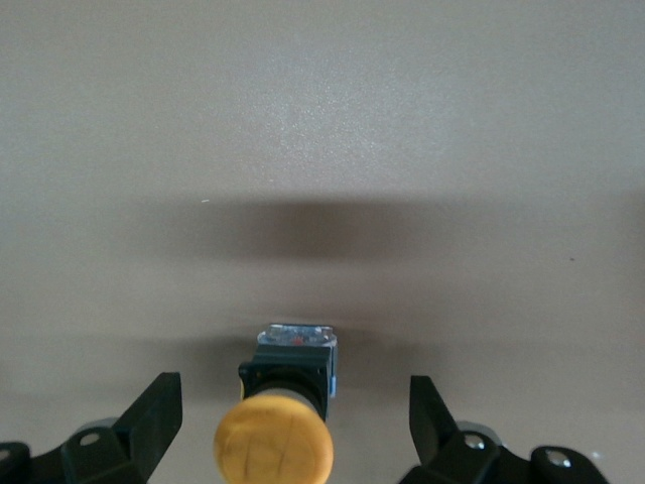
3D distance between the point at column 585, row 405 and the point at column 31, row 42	0.321 m
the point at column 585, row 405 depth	0.198 m
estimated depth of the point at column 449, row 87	0.175 m
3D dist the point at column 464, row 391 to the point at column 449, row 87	0.149 m
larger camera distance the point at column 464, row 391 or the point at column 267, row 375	The point at column 464, row 391
